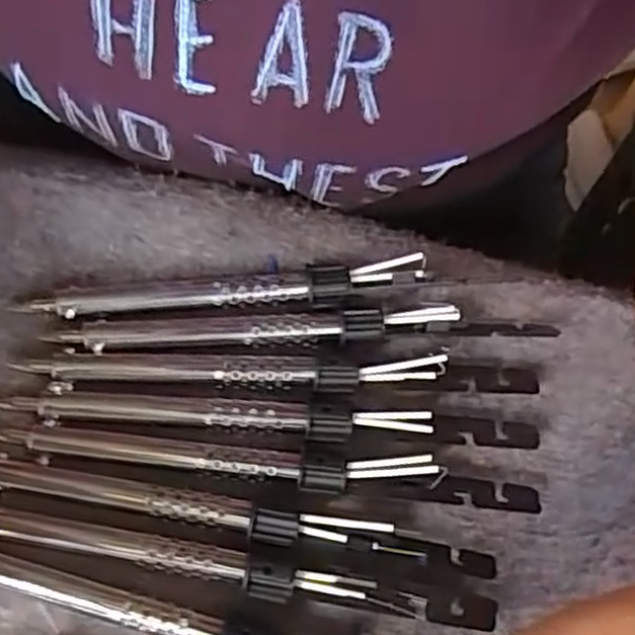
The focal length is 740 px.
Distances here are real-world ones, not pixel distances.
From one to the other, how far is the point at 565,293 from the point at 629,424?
60mm

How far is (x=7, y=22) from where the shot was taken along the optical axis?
0.279 m

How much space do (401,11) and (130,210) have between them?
0.420 feet

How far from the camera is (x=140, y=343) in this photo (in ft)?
0.913

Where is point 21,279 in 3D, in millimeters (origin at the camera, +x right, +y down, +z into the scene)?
(-119, -15, 294)

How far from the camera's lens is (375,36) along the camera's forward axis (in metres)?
0.263

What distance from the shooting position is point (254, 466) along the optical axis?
9.92 inches

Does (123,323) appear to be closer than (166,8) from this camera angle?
No

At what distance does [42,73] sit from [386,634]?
0.245 metres

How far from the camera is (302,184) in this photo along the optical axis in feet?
1.023

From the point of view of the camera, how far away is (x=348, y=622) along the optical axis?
0.795ft

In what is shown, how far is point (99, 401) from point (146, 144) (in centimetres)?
11.3

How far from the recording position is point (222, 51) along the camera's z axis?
0.879 feet

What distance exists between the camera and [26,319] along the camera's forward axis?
285 millimetres

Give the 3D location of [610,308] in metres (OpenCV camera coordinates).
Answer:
(0.119, -0.002, 0.311)

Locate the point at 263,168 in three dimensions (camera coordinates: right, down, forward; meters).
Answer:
(-0.022, -0.059, 0.306)

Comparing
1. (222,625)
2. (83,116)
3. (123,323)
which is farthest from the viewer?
(83,116)

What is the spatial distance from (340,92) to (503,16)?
0.059 metres

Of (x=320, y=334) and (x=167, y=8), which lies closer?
(x=167, y=8)

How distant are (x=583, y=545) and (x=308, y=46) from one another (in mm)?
202

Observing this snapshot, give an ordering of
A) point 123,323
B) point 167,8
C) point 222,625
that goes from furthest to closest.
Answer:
point 123,323, point 167,8, point 222,625

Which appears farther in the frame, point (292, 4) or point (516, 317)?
point (516, 317)

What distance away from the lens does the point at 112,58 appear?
269 millimetres
